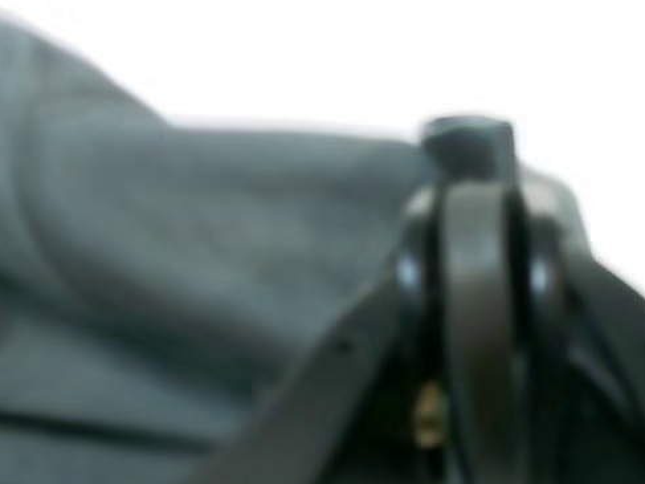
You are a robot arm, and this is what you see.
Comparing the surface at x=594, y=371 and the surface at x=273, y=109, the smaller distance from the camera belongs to the surface at x=594, y=371.
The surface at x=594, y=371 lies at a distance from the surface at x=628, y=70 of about 13.8 cm.
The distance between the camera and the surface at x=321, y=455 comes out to 6.8 cm.
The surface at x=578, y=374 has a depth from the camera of 8.4 cm.
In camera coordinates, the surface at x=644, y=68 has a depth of 19.1 cm.
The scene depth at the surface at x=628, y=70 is 19.1 cm.
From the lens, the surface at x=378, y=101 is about 19.5 cm away.
